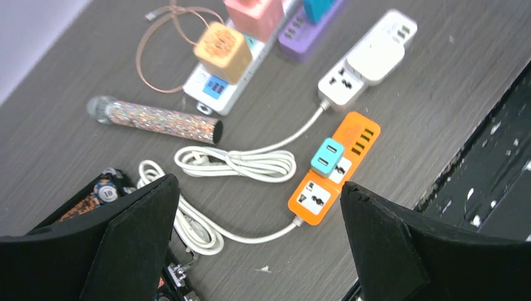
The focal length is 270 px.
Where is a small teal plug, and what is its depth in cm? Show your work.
Position in the image: (327, 157)
Endpoints: (316, 173), (337, 142)
Apparent size = √((337 − 316)² + (173 − 142)²) = 37 px
Real size ≈ 4.3 cm
Depth = focal length × real size / apparent size = 270 × 4.3 / 37 = 31.4 cm
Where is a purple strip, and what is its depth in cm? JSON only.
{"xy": [299, 37], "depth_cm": 40.4}
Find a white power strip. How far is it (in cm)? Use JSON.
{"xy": [216, 94], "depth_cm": 41.3}
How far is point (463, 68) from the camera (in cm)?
37.7
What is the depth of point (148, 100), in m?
0.471
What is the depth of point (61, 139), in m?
0.493
